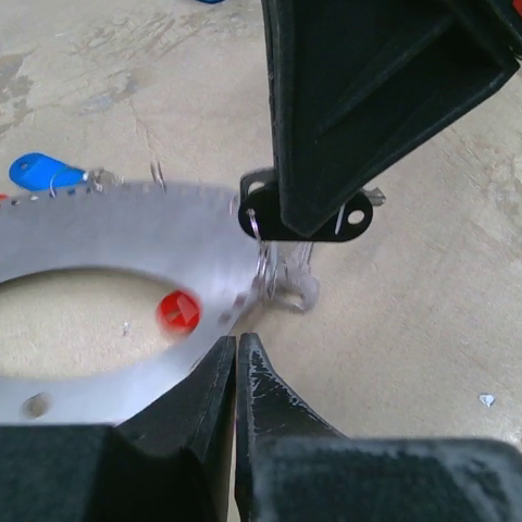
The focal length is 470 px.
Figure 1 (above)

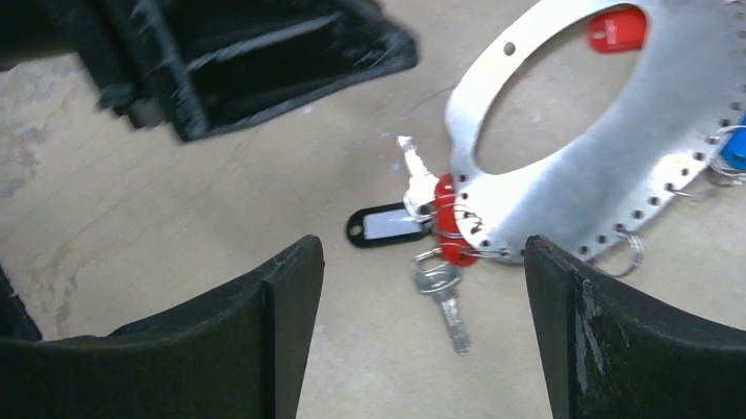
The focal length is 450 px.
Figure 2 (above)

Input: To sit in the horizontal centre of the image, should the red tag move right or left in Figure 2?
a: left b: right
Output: a: left
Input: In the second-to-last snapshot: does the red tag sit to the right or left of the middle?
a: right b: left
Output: b: left
